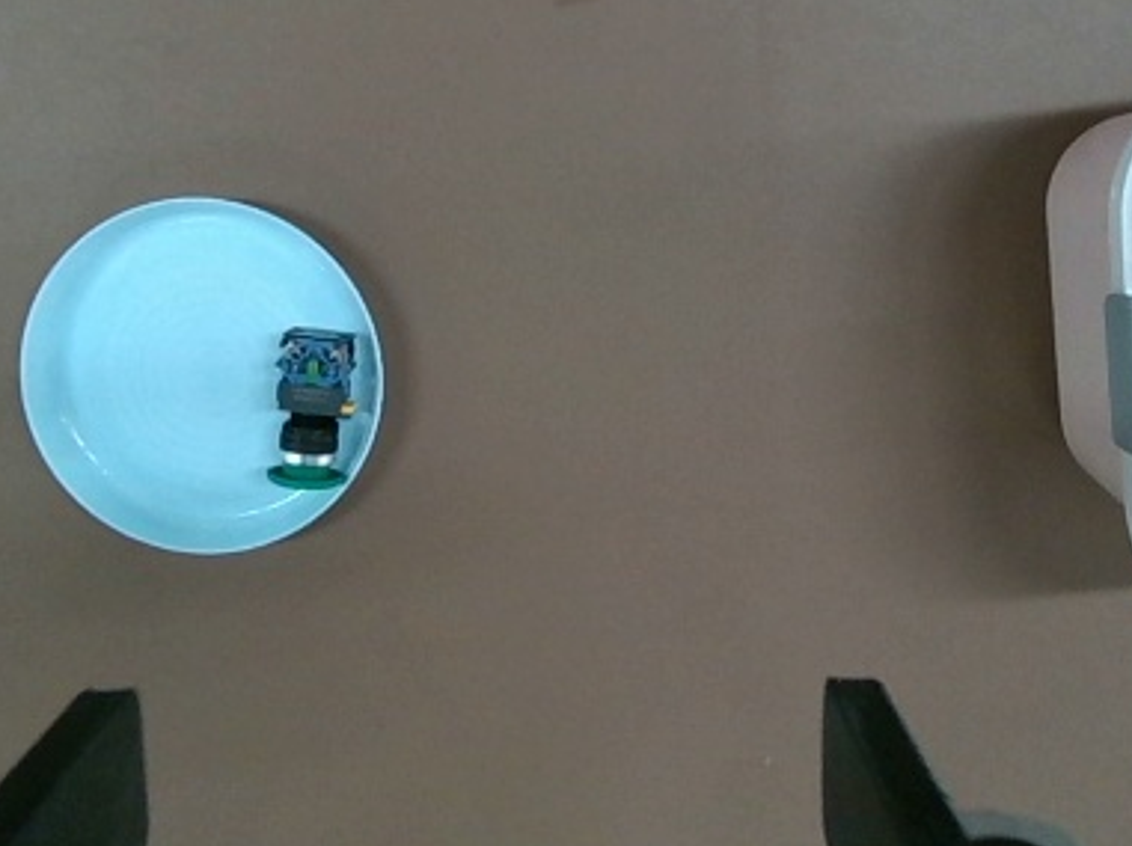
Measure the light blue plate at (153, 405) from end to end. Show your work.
Actual size: about 18.6 cm
Endpoints: (19, 376), (384, 376)
Apparent size = 384 - 19 = 365 px
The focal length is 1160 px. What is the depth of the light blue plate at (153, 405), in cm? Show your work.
Depth = focal length * actual size / apparent size = 1160 * 18.6 / 365 = 59.1 cm
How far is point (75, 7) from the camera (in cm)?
58.1
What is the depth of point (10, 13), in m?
0.581
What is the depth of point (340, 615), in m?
0.614
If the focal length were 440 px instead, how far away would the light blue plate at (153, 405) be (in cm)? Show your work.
Depth = focal length * actual size / apparent size = 440 * 18.6 / 365 = 22.4 cm
